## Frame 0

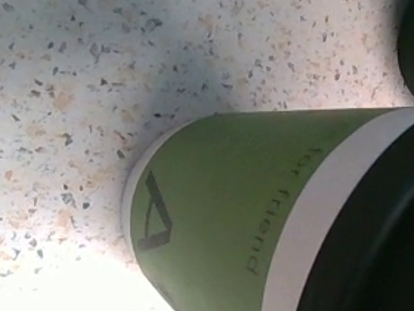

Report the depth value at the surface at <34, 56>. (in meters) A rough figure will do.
~0.17 meters
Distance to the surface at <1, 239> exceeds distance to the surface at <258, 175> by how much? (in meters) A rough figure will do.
~0.05 meters
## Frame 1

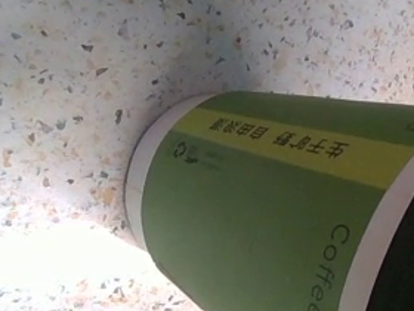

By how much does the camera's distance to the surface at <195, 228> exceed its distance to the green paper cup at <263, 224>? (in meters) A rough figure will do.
~0.02 meters
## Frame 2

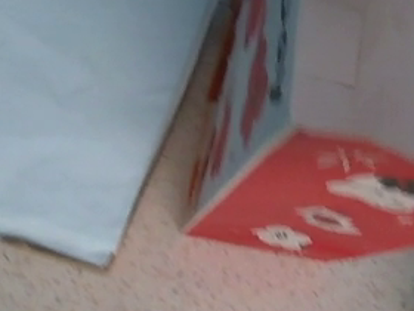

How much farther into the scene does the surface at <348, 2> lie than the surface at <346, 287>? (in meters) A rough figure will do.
~0.06 meters
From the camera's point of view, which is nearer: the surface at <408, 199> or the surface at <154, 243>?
The surface at <408, 199>
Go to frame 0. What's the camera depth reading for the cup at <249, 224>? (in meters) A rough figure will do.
~0.11 meters
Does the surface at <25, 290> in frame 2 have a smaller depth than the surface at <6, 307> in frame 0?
No
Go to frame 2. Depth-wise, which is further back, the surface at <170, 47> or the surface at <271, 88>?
The surface at <170, 47>
